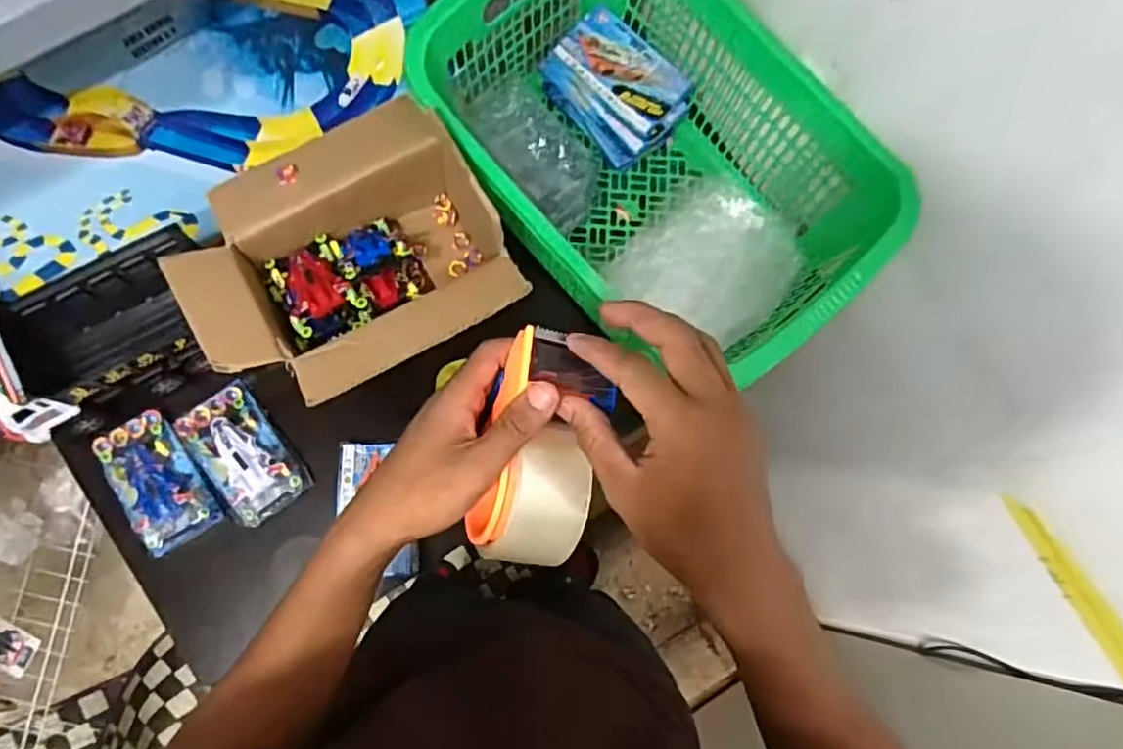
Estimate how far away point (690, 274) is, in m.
0.826
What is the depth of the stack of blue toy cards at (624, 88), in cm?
86.5
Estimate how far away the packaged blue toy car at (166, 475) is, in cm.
82.3
